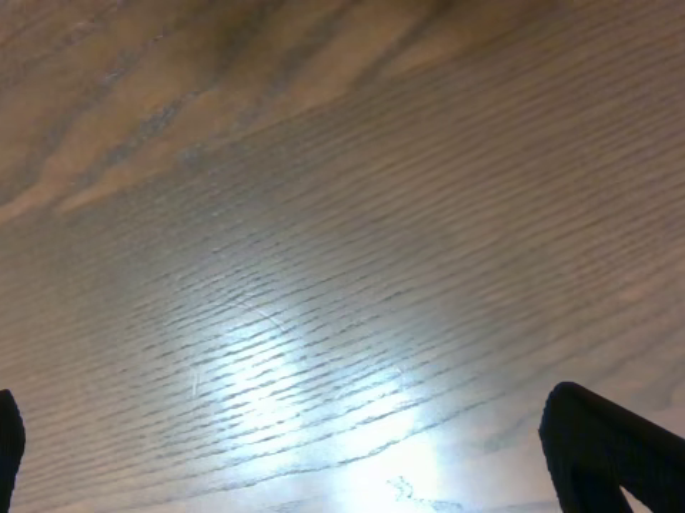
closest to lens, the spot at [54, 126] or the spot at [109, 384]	The spot at [54, 126]
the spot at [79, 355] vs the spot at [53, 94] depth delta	3 centimetres
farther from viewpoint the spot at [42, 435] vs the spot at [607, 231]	The spot at [42, 435]
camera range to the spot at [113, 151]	19 centimetres
